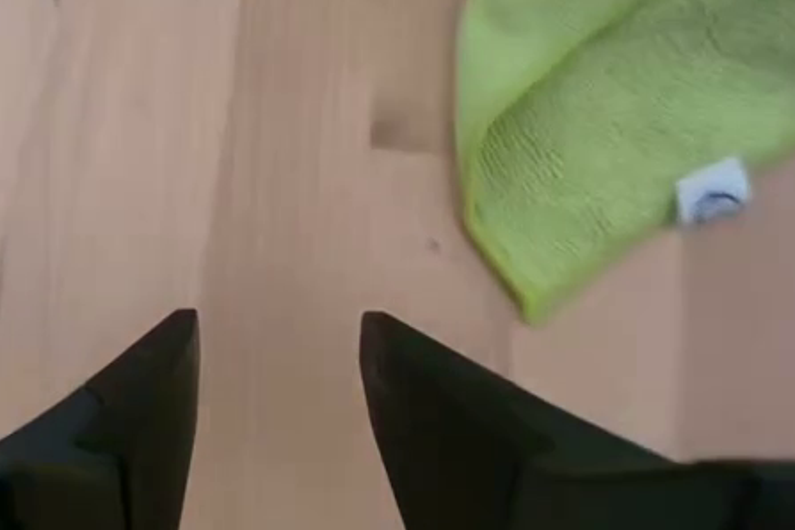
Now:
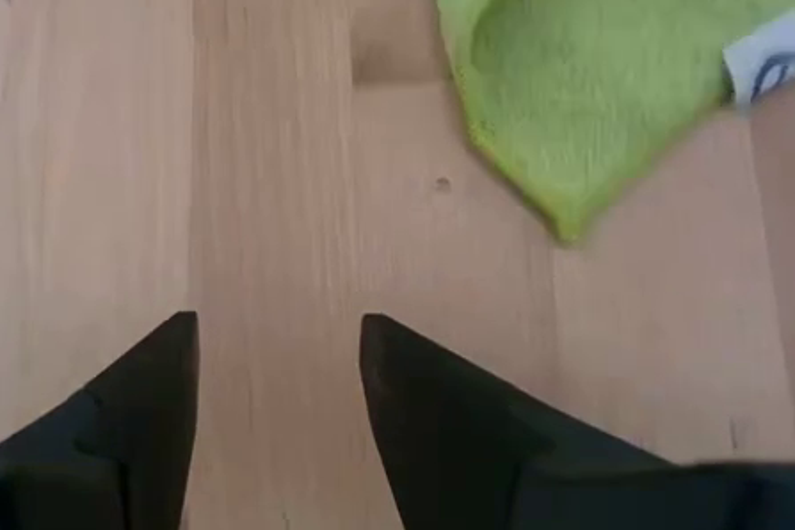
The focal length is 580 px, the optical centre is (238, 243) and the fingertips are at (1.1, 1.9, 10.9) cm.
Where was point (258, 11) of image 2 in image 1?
[297, 63]
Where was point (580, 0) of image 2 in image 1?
[572, 117]
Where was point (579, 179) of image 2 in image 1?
[546, 264]
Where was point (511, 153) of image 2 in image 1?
[495, 236]
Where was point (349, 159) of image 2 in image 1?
[359, 214]
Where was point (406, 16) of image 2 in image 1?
[424, 96]
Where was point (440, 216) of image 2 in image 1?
[429, 271]
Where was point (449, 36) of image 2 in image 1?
[460, 123]
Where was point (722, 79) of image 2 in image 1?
[672, 203]
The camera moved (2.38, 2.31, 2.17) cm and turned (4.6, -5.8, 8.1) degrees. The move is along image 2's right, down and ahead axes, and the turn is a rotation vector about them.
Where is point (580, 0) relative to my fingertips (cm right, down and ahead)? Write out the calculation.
Same point in image 1: (572, 117)
Lens distortion: small
Without the rotation = (572, 117) rotated by (-4.6, 5.8, -8.1) degrees = (629, 106)
Shift in y = 106 - 0 = 106 px
Pixels from centre = 106 - 243 = -137 px
Depth = (focal length * move down - pixels from centre * move ahead) / shift = (580 * 2.31 - (-137) * 2.17) / 106 = (1339.8 - (-297.29)) / 106 = 1637.09 / 106 = 15.4 cm
Right of the camera ≈ 9.2 cm
Down from the camera ≈ -6.6 cm
Offset = (right, down, depth) - fingertips = (9.2, -6.6, 15.4) - (1.1, 1.9, 10.9) = (8.1, -8.5, 4.5) cm
Between the fingers? no
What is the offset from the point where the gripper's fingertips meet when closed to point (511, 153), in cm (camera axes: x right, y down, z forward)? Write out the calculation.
Same point in image 1: (495, 236)
Lens distortion: small
Without the rotation = (495, 236) rotated by (-4.6, 5.8, -8.1) degrees = (568, 241)
Shift in y = 241 - 153 = 88 px
Pixels from centre = 241 - 243 = -2 px
Depth = (focal length * move down - pixels from centre * move ahead) / shift = (580 * 2.31 - (-2) * 2.17) / 88 = (1339.8 - (-4.34)) / 88 = 1344.14 / 88 = 15.3 cm
Right of the camera = (x - centre x) * depth / focal length = (511 - 238) * 15.3 / 580 = 7.2 cm
Down from the camera = (y - centre y) * depth / focal length = (153 - 243) * 15.3 / 580 = -2.4 cm
Offset = (right, down, depth) - fingertips = (7.2, -2.4, 15.3) - (1.1, 1.9, 10.9) = (6.1, -4.3, 4.4) cm
Between the fingers? no
